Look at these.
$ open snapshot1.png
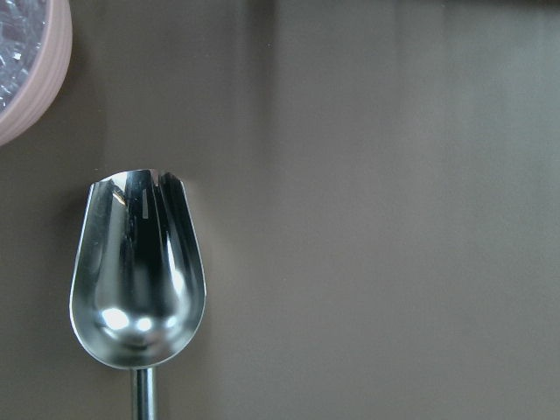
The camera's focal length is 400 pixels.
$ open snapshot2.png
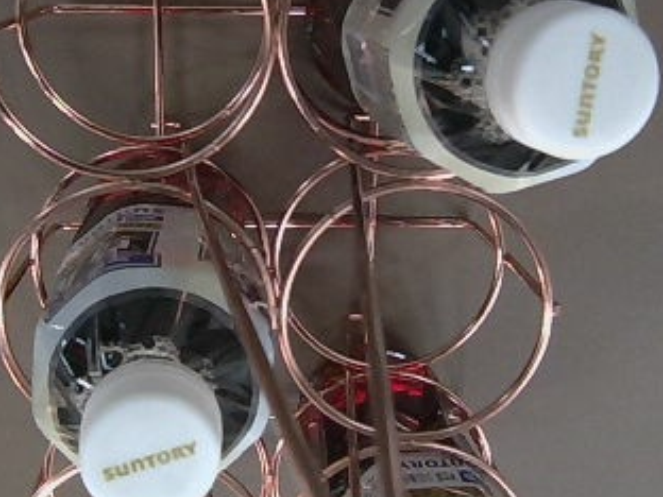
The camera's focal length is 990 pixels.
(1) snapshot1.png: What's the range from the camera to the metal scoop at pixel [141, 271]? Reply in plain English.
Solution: Its depth is about 308 mm.
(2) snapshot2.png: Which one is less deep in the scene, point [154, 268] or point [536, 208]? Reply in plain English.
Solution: point [154, 268]
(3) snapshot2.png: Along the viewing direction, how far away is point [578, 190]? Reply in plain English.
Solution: 419 mm or so.
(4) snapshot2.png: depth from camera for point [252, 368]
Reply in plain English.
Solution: Around 243 mm.
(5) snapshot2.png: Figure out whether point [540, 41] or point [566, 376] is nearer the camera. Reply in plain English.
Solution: Going with point [540, 41].
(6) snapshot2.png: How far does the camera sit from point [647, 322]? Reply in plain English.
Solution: Roughly 437 mm from the viewpoint.
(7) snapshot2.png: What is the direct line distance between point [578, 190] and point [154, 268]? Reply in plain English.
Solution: 215 mm
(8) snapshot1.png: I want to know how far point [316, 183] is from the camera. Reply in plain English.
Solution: That's 339 mm.
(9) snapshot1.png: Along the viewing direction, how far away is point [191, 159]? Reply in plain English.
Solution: Looks like 332 mm.
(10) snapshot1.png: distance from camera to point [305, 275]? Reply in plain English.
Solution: Depth: 340 mm.
